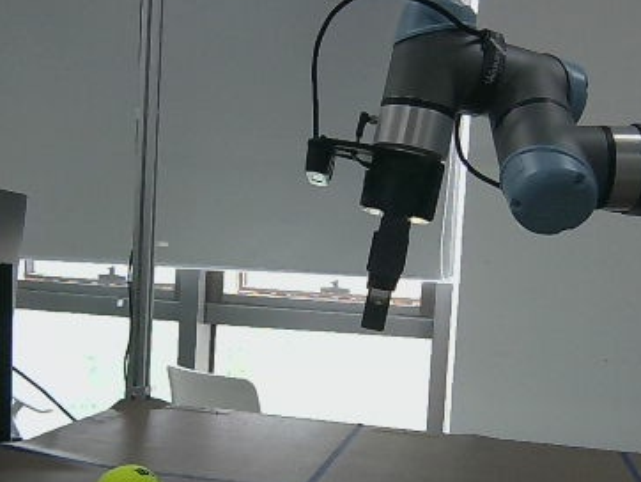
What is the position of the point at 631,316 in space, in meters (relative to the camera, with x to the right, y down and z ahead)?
(0.933, 0.227, 2.473)

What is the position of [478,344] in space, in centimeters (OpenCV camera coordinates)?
(49.3, 32.3, 255.1)

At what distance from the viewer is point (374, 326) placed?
0.742 metres

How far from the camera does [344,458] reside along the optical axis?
1075mm

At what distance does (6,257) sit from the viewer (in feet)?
4.347

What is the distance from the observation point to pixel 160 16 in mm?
1438

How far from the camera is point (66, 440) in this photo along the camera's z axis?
3.537 feet

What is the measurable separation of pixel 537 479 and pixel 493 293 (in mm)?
1538

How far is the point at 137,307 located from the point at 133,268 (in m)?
0.067

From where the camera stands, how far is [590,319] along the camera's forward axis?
2493 millimetres

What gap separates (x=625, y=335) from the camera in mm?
2475

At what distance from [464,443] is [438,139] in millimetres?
597

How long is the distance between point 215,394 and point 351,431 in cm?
101.2

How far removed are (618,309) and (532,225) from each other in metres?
1.901

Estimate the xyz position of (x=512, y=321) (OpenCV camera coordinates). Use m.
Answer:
(0.593, 0.249, 2.535)

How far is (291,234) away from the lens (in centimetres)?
269.6

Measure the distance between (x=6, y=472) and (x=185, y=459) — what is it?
0.213 m

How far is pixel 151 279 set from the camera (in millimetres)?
1392
